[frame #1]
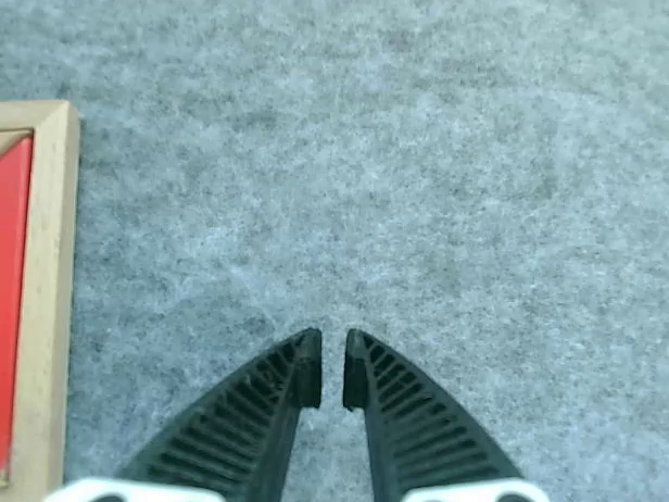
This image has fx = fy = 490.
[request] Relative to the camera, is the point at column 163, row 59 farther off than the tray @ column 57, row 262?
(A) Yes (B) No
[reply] A
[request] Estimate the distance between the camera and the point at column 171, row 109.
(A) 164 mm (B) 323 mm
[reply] A
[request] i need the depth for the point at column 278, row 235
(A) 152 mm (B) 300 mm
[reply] A
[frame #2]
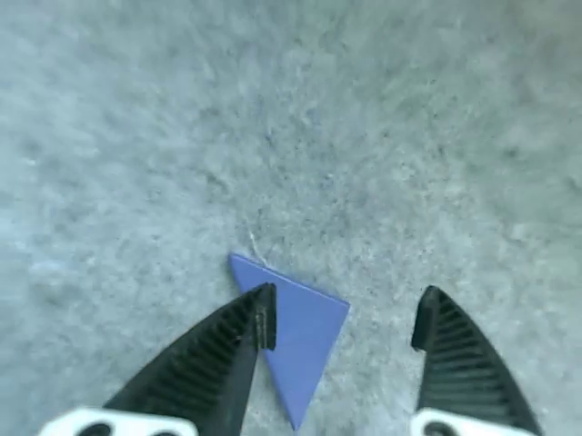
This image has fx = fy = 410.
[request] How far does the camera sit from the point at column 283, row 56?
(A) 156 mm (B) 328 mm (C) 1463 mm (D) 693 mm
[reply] A
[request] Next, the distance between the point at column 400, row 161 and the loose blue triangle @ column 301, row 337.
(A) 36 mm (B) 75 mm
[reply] B
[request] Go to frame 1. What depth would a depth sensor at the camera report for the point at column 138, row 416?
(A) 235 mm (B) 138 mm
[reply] B
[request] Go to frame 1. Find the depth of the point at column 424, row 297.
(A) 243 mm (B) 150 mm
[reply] B
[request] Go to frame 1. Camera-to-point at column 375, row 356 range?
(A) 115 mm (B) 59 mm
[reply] A
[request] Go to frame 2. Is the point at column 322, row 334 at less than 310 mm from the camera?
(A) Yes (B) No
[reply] A
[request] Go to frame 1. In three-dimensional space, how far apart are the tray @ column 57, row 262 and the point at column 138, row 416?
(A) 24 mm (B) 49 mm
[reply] B
